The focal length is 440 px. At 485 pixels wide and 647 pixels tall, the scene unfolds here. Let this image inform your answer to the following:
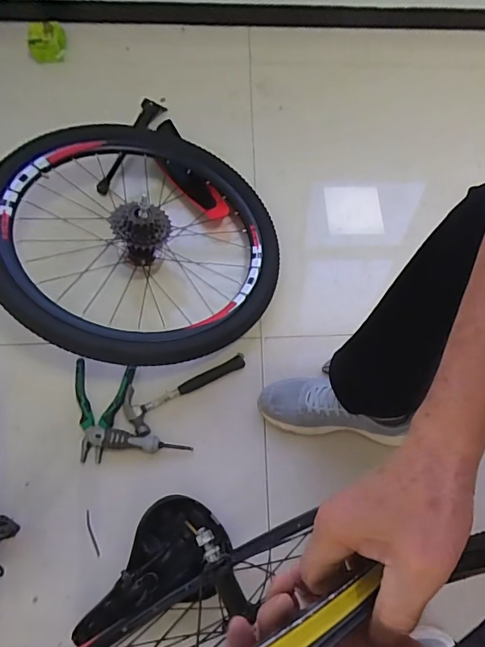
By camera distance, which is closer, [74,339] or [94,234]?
[74,339]

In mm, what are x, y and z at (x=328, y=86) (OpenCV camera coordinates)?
(222, -576, 1169)

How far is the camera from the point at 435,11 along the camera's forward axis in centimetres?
114.7

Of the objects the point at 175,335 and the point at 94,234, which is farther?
the point at 94,234

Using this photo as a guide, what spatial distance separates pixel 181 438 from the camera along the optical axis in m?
0.746

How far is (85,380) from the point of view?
2.654 feet

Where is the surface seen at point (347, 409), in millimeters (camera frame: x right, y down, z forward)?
(164, 137, 654)

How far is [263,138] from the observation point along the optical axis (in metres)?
1.159

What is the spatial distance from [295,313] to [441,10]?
0.877 metres

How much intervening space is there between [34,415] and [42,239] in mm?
297

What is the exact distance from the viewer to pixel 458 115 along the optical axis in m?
1.317

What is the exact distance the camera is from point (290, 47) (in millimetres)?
1189

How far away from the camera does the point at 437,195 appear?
147.4 centimetres

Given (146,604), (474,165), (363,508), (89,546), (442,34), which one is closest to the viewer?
(363,508)

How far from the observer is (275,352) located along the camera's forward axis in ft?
2.731

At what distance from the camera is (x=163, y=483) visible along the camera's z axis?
702 mm

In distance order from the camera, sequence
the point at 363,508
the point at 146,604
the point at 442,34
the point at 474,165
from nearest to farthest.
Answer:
1. the point at 363,508
2. the point at 146,604
3. the point at 442,34
4. the point at 474,165

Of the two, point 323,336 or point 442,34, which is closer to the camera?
point 323,336

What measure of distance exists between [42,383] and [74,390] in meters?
0.052

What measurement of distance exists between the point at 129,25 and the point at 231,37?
0.237m

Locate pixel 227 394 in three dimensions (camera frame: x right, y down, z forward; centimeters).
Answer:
(-2.5, 13.3, 78.9)

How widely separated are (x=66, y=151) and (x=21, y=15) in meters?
0.416

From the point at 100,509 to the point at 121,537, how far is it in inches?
2.31
